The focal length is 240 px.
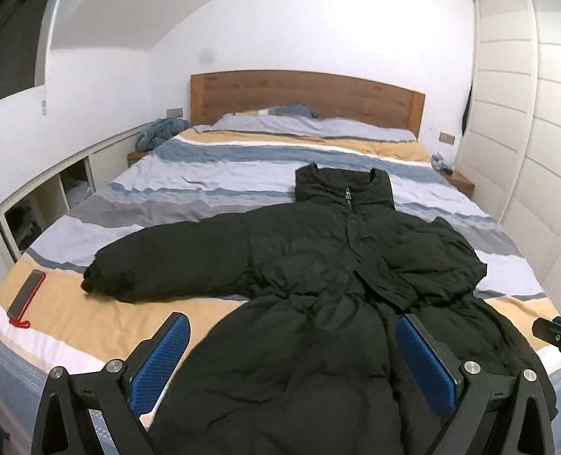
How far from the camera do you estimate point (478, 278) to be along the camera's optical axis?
34.8 centimetres

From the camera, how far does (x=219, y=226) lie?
50.5cm

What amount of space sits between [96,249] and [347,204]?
670 millimetres

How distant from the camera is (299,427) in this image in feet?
0.564

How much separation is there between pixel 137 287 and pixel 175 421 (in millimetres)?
253

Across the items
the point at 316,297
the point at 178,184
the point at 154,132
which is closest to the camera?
the point at 316,297

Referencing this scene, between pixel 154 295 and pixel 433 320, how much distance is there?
0.449 meters

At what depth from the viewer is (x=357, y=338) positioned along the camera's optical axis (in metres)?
0.258

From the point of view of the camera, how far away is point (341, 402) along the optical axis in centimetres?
19.3

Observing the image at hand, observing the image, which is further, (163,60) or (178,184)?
(163,60)

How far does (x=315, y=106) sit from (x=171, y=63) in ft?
4.240

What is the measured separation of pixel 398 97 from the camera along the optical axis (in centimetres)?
149.9

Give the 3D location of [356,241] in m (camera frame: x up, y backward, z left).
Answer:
(-0.030, -0.513, -0.167)

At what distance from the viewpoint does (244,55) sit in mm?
1516

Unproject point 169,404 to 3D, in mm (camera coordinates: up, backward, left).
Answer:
(-182, -184, 121)

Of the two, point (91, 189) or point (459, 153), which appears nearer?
point (91, 189)

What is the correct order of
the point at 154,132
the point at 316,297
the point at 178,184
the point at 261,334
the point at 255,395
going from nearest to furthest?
the point at 255,395, the point at 261,334, the point at 316,297, the point at 178,184, the point at 154,132

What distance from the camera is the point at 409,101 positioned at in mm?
1496

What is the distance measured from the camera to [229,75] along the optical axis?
1588mm

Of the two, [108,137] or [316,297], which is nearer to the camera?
[316,297]

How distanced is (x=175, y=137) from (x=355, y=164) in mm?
1068

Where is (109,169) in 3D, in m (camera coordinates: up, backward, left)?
(0.464, -1.471, 1.302)

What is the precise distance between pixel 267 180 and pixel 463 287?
27.48 inches
